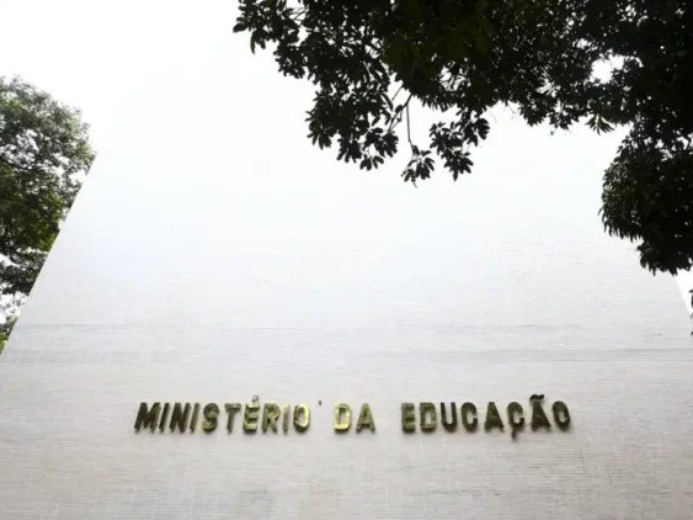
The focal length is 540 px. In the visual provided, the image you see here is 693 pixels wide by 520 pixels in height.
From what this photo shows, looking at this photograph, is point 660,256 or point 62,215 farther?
point 62,215

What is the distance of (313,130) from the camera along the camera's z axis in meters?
4.78

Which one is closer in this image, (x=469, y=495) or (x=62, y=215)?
(x=469, y=495)

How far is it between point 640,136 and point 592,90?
925 millimetres

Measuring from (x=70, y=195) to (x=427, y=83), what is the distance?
10.5m

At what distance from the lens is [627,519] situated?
5.52 meters

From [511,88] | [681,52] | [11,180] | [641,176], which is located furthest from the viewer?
[11,180]

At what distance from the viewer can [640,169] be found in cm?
446

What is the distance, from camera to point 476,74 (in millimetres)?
4921

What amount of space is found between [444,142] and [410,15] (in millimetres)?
1312

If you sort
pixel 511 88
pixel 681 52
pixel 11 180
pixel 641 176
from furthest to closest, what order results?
pixel 11 180
pixel 511 88
pixel 641 176
pixel 681 52

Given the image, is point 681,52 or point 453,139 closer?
point 681,52

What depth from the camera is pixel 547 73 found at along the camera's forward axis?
5.47m

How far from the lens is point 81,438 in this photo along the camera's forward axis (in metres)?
6.33

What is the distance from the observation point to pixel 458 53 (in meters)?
3.74

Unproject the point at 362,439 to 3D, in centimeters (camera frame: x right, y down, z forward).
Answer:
(19, 207, 619)

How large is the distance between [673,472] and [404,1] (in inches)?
217

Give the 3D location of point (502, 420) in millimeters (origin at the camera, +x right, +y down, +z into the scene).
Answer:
(1825, 1873, 6251)

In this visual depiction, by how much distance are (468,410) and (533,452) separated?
2.71 ft

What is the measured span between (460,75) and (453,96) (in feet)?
0.87

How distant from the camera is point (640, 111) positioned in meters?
4.35

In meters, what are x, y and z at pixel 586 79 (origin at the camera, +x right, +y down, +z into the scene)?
(2.44, -1.83, 5.44)

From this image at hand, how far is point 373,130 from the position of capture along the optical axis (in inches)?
189
